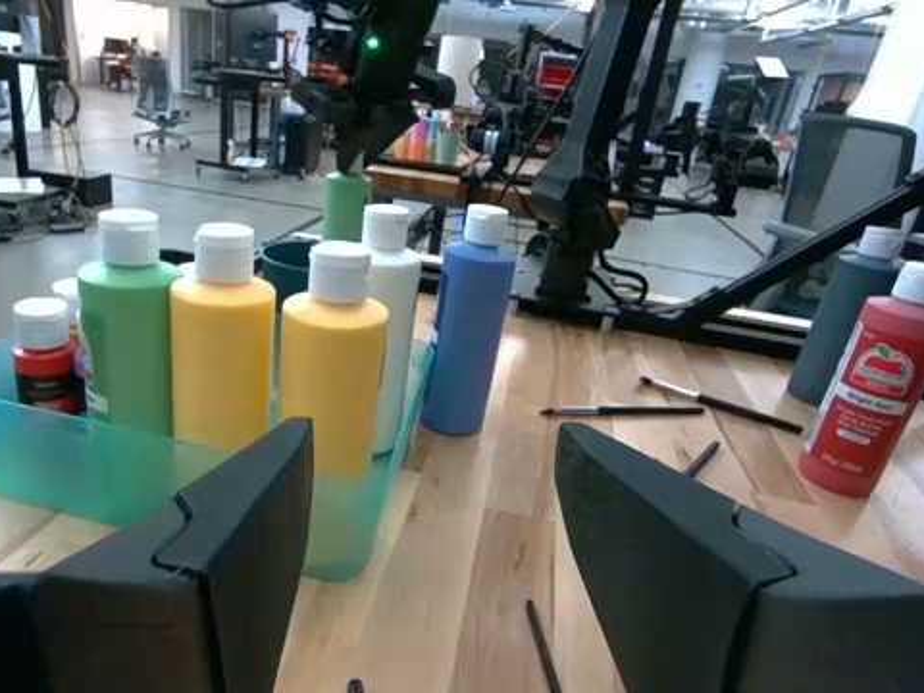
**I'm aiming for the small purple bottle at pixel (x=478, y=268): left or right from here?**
Right.

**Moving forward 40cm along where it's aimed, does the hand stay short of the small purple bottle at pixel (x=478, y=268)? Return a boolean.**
False

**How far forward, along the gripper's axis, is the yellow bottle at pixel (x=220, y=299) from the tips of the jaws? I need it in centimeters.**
~18.1cm.

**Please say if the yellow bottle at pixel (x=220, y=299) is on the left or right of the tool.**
Left.

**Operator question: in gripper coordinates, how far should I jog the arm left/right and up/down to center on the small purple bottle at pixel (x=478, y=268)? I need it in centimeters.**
Right 5.3cm / down 3.5cm.

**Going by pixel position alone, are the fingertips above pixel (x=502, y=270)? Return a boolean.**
False.

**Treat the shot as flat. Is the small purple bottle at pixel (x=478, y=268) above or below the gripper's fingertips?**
Above.

